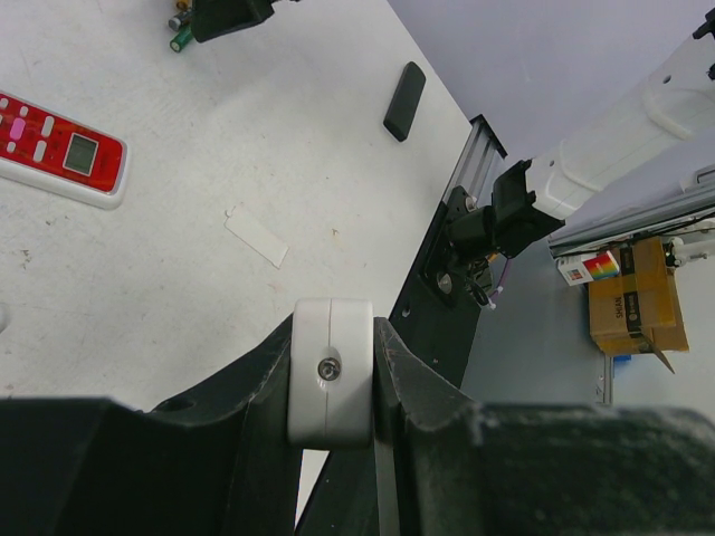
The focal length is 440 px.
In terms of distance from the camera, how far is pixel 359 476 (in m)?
0.390

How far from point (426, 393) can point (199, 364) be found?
0.892 feet

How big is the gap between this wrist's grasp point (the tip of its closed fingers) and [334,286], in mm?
284

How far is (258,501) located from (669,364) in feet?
3.518

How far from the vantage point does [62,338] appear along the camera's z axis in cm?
26.4

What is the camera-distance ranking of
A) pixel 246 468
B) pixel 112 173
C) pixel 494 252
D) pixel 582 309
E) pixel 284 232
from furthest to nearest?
pixel 582 309 > pixel 494 252 > pixel 284 232 > pixel 112 173 > pixel 246 468

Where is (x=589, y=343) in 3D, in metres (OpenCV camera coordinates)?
(0.466, 0.140, 0.869)

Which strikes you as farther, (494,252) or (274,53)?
(494,252)

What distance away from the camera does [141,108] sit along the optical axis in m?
0.340

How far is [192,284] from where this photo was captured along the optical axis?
1.088 feet

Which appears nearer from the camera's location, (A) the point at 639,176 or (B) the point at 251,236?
(B) the point at 251,236

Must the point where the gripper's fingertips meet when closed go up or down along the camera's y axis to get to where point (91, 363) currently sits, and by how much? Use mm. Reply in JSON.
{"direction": "down", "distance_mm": 39}

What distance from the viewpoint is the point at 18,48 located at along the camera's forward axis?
29.1 centimetres

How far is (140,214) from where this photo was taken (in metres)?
0.318

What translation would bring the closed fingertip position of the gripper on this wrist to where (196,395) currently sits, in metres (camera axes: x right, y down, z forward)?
(-0.024, 0.005, -0.070)

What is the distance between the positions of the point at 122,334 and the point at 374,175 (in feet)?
1.101

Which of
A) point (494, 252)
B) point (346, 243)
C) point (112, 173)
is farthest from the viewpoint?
point (494, 252)

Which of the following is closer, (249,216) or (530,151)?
(249,216)

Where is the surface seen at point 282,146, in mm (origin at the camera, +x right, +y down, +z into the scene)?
(-72, -125, 434)

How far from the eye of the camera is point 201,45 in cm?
39.8

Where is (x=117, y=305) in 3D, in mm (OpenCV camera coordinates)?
(-158, 22, 291)

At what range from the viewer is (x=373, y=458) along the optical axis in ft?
1.333

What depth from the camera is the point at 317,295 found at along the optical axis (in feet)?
1.359

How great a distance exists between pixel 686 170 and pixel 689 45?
1.526 ft

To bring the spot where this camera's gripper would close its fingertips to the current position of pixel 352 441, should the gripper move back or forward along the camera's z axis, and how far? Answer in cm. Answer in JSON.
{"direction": "back", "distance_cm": 5.0}

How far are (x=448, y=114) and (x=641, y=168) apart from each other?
0.343 metres

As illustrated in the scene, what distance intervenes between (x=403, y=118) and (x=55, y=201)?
0.428m
